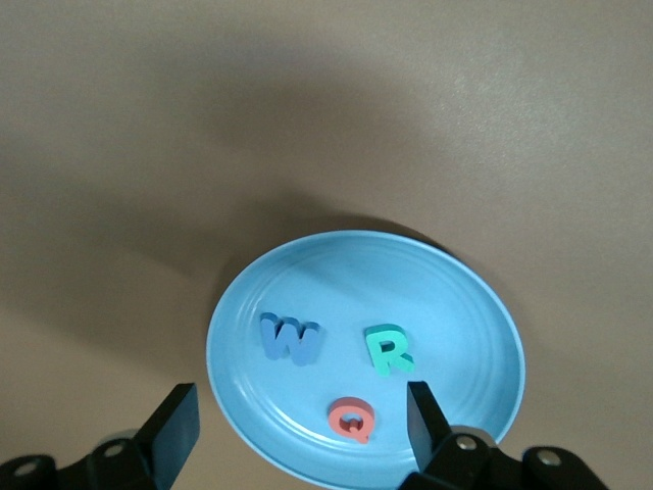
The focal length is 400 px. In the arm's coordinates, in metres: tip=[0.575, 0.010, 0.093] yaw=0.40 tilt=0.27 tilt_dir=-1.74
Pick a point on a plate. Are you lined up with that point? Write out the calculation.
Plate: at (459, 305)
Where the gripper would land: (331, 291)
Error right in the picture: about 0.079 m
Error up in the picture: about -0.005 m
Picture right, in the arm's axes = (cos(yaw), sin(yaw)) = (cos(0.40), sin(0.40)) = (0.921, 0.389)
Picture up, in the arm's axes = (-sin(yaw), cos(yaw)) = (-0.389, 0.921)
Move = error right * picture right + error up * picture up = 0.079 * (0.921, 0.389) + (-0.005) * (-0.389, 0.921) = (0.075, 0.026) m
New position = tip + move = (0.575, 0.010) + (0.075, 0.026) = (0.650, 0.036) m
Length of the move = sqrt(0.075^2 + 0.026^2) = 0.079 m
Lined up (within 0.02 m)? 0.079 >= 0.02, so no
